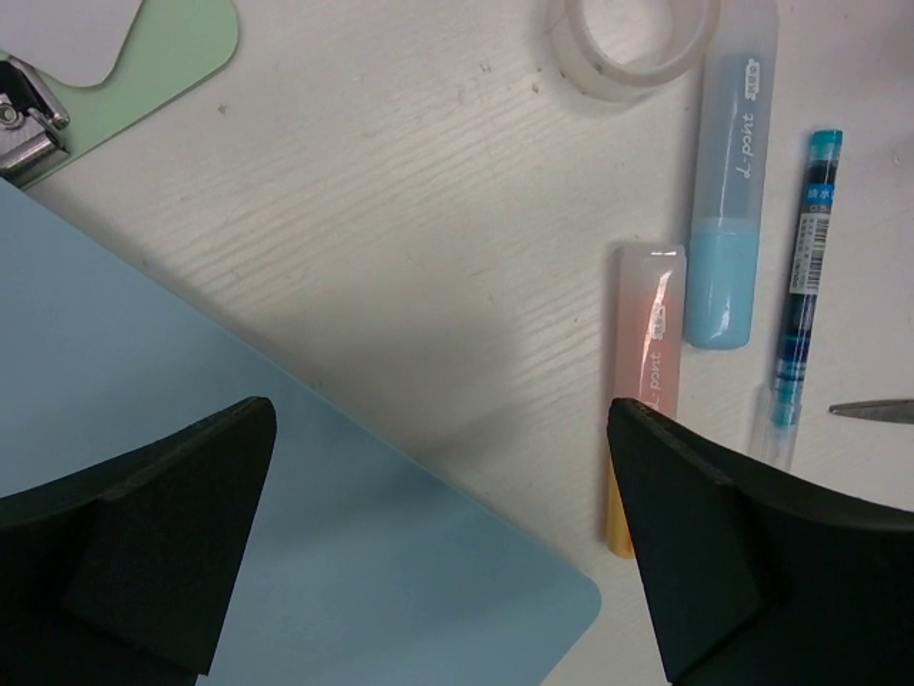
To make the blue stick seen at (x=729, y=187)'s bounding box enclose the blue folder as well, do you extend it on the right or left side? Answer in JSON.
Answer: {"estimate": "left"}
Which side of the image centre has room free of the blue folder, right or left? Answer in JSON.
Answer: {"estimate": "right"}
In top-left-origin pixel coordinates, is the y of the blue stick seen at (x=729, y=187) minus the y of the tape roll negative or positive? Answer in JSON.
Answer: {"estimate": "positive"}
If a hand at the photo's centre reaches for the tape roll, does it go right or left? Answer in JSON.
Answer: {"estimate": "right"}
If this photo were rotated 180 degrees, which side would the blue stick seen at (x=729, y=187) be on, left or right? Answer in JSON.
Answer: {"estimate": "left"}
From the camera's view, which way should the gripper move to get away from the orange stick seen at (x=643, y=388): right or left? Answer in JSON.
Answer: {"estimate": "left"}
